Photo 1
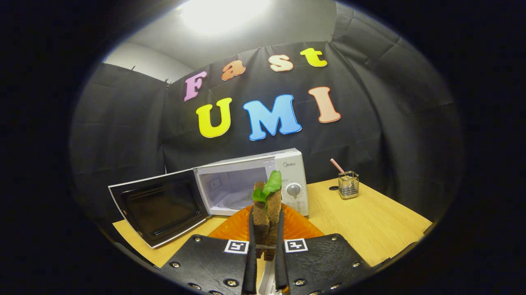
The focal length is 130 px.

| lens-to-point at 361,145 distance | 66.8 cm |
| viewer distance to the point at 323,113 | 75.4 cm |
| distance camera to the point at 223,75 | 92.0 cm |
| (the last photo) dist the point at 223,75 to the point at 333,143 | 104.4 cm |
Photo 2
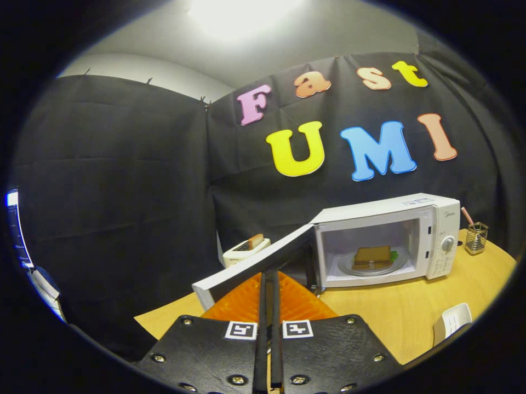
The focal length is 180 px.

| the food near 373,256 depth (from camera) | 43.1 cm |
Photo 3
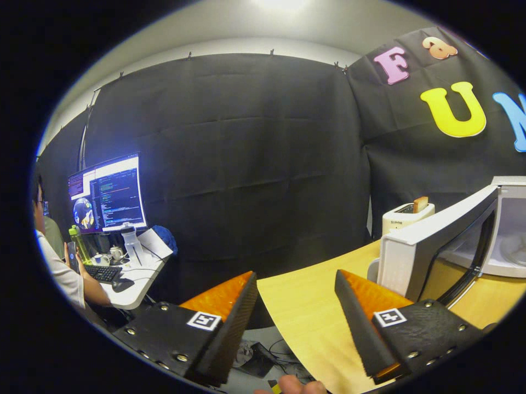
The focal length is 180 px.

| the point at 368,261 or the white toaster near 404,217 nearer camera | The white toaster near 404,217 |
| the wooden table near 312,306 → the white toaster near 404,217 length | 35.2 cm |
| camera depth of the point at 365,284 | 10.0 cm |
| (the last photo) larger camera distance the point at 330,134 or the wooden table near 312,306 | The point at 330,134 |
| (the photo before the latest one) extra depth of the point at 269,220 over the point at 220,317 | 94.7 cm |
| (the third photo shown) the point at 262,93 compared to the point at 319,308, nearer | The point at 319,308 |
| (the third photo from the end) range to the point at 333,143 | 74.5 cm |
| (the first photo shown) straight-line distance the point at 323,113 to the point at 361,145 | 33.7 cm |
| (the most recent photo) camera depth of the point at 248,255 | 85.0 cm |
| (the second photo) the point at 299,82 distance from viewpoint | 89.8 cm |
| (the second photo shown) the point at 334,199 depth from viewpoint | 83.1 cm |
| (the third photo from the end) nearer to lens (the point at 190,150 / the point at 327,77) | The point at 327,77 |
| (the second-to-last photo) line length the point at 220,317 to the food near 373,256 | 51.5 cm |
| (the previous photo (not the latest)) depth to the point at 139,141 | 78.5 cm |
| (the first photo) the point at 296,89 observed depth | 79.3 cm |
